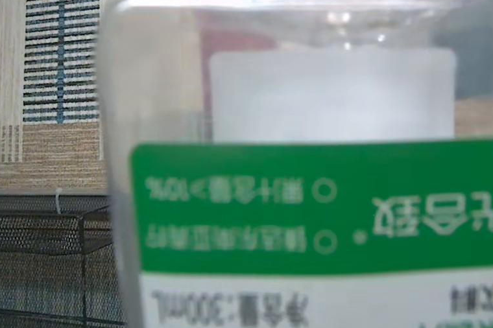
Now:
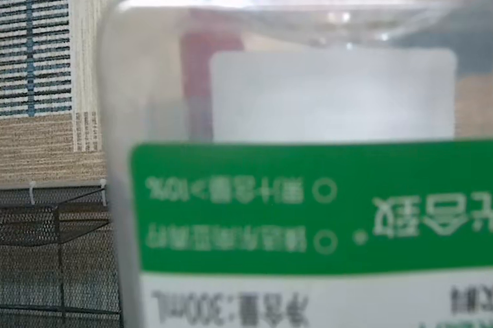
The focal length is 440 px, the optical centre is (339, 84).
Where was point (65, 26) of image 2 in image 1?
[94, 35]
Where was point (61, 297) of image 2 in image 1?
[83, 305]
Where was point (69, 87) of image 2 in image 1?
[96, 95]
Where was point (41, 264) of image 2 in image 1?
[64, 270]
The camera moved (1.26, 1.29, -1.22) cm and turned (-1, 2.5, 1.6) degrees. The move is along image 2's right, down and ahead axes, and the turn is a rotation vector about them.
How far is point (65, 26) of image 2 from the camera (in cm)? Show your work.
Match in image 1: (94, 35)
Lens distortion: small
Corrected for the turn = (94, 35) rotated by (1, -2.5, -1.6) degrees = (66, 33)
Shift in y = 33 - 26 = 7 px, too small to triangulate
Estimated depth ≈ 74.9 cm
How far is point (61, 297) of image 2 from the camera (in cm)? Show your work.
Match in image 1: (83, 305)
Lens distortion: small, but non-square pixels can throw off triangulation
Estimated depth ≈ 71.7 cm
